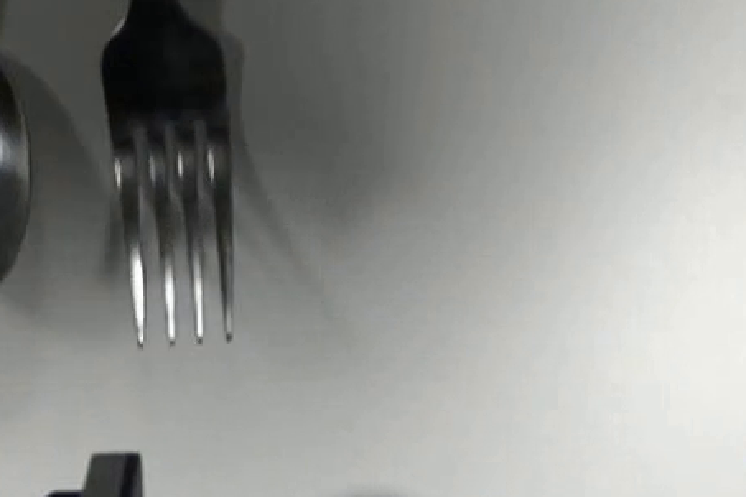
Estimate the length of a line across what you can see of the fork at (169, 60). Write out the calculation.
True span ≈ 2.7 cm
Edge pixels: (100, 65), (225, 56)
Span in the image = √((225 − 100)² + (65 − 56)²) = 125 px
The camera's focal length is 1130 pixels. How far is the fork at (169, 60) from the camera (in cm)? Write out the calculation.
Depth = focal length × true span / span in the image = 1130 × 2.7 / 125 = 24.4 cm
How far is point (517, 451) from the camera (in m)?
0.27
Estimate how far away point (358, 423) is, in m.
0.27
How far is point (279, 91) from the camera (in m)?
0.24
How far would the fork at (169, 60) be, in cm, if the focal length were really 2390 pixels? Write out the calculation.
Depth = focal length × true span / span in the image = 2390 × 2.7 / 125 = 51.6 cm
